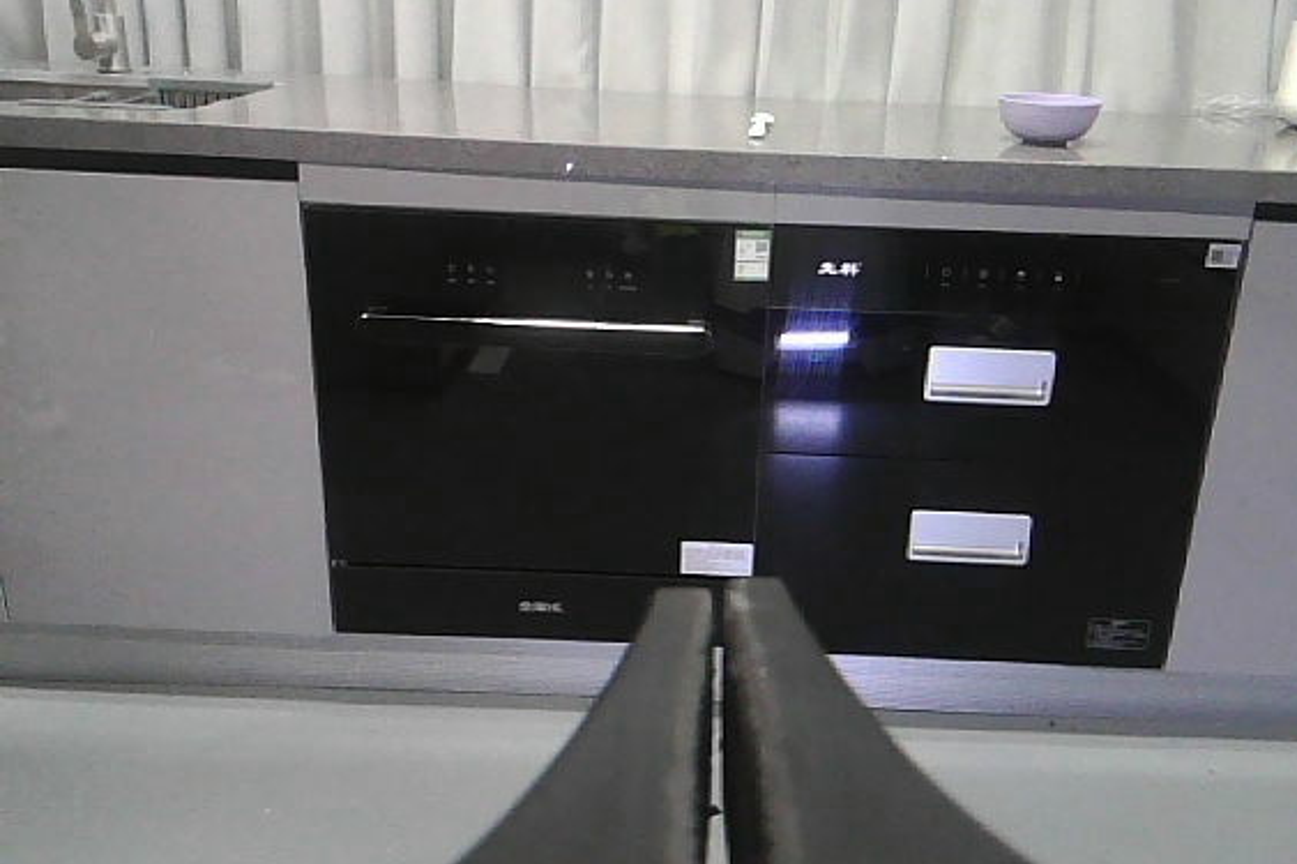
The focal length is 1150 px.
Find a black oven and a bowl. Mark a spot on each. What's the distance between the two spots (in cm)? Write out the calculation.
Black oven: pixel (540, 425), depth ≈ 151.4 cm
Bowl: pixel (1051, 114), depth ≈ 146.2 cm
Offset across the image ≈ 76.7 cm
Depth offset = 151.4 − 146.2 = 5.2 cm
Straight-line distance = √(offset across the image² + depth offset²) = √(76.7² + 5.2²) = 76.9 cm
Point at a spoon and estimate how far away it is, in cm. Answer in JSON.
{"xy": [761, 123], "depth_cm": 156.4}
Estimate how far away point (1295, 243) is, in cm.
141.1
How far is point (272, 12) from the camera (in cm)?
200.2
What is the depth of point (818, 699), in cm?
9.4
